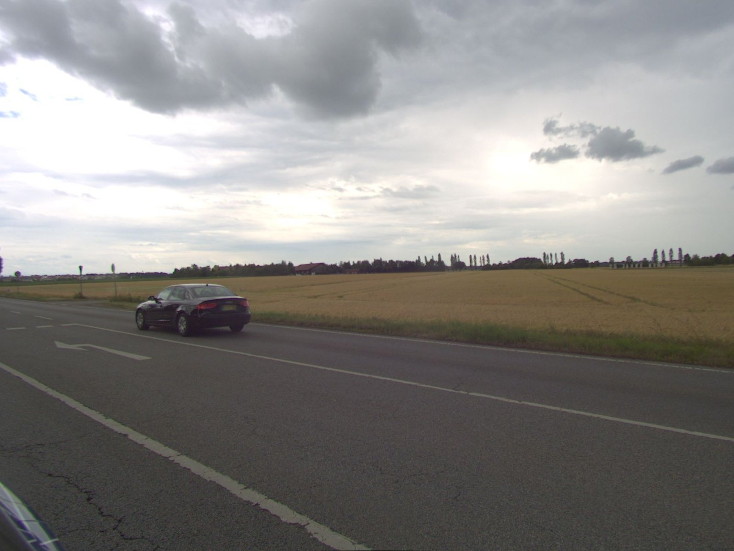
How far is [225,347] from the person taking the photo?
10627mm

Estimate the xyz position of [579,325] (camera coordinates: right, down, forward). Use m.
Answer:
(6.45, 1.47, 13.75)

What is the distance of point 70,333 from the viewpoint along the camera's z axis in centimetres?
1465

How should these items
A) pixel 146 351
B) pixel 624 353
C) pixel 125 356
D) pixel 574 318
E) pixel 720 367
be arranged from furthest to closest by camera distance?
pixel 574 318 → pixel 146 351 → pixel 125 356 → pixel 624 353 → pixel 720 367

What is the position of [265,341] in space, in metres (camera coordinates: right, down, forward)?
(-2.60, 1.63, 11.75)

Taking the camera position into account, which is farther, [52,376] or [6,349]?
[6,349]

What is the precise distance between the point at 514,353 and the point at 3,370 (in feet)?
31.0

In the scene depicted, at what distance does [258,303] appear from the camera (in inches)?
450

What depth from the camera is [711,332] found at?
37.7ft

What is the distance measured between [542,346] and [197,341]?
8479 millimetres

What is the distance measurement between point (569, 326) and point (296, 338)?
8.14 metres

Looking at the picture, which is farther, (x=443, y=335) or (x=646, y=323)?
(x=646, y=323)

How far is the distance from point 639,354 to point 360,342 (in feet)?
19.5

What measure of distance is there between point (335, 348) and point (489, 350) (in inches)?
132

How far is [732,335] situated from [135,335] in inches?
625

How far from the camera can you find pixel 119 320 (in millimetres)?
19529

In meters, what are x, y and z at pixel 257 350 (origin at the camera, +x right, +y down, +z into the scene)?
(-2.42, 1.59, 10.13)

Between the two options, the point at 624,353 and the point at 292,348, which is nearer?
the point at 624,353

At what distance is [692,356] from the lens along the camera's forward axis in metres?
8.00

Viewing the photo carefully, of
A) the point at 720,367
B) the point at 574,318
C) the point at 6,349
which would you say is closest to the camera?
the point at 720,367

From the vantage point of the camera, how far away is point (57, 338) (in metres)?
13.0

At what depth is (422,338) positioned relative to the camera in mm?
11687

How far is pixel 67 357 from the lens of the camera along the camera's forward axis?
9499 mm
